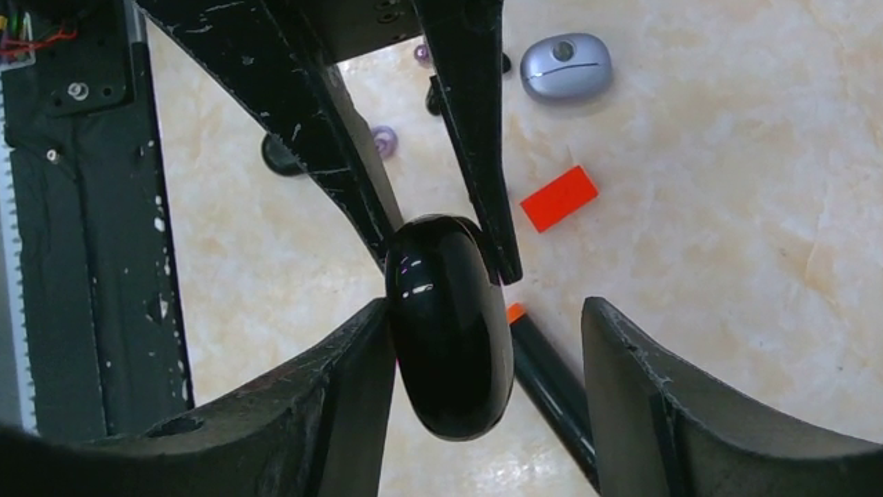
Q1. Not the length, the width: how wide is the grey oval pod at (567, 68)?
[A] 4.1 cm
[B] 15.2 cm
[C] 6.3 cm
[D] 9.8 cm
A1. [C]

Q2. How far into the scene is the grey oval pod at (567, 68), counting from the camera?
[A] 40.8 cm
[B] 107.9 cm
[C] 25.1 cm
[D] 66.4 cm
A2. [A]

